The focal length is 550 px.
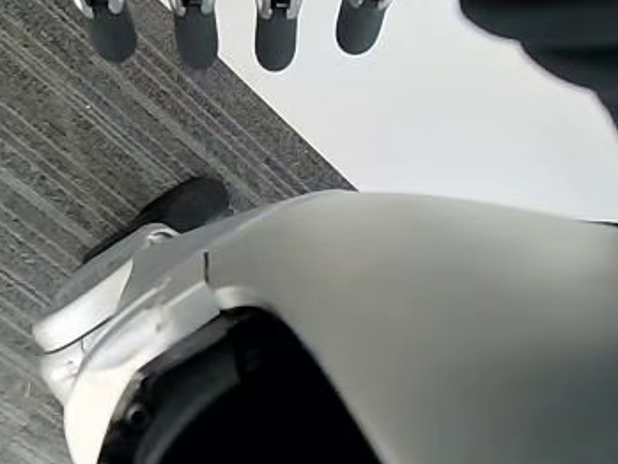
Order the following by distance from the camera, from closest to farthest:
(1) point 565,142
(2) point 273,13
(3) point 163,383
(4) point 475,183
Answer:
(3) point 163,383, (2) point 273,13, (1) point 565,142, (4) point 475,183

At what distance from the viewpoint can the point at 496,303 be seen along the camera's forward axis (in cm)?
7.4

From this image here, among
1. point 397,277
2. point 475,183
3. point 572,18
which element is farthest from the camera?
point 475,183

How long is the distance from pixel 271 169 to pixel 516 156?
32.5 cm

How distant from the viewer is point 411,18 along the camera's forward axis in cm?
37.4

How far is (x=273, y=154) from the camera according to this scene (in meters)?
0.686

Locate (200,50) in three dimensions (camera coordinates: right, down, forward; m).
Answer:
(-0.032, -0.054, 0.158)

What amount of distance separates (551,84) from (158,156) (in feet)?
1.423

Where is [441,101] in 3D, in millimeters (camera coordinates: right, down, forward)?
(105, -104, 437)

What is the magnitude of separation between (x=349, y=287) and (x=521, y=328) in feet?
0.089

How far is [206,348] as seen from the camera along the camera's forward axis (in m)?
0.108

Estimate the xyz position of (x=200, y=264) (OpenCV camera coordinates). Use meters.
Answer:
(-0.024, 0.007, 0.122)

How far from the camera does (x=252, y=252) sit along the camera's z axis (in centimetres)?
10.6

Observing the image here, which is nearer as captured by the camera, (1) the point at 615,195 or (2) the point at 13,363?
(1) the point at 615,195

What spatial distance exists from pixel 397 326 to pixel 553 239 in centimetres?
2.5

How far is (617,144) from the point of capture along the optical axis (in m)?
0.355

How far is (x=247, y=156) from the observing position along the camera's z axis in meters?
0.673

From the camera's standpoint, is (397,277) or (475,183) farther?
(475,183)

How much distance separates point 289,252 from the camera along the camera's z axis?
100 mm

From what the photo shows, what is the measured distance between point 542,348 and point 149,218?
1.913ft

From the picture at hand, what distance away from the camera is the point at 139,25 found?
0.607 m

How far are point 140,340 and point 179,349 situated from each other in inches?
0.94

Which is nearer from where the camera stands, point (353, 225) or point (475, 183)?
point (353, 225)
